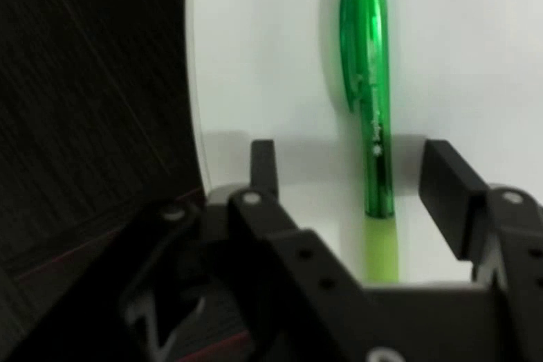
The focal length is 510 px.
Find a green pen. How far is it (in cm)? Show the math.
Pixel: (376, 71)
Opposite edges: (350, 110), (390, 108)
Span in the image = sqrt((390 - 350)^2 + (110 - 108)^2) = 40 px
Actual span ≈ 1.3 cm
Distance from the camera = focal length * actual span / span in the image = 510 * 1.3 / 40 = 16.6 cm
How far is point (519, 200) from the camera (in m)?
0.123
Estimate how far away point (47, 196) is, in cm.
91.8
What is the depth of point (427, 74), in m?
0.166
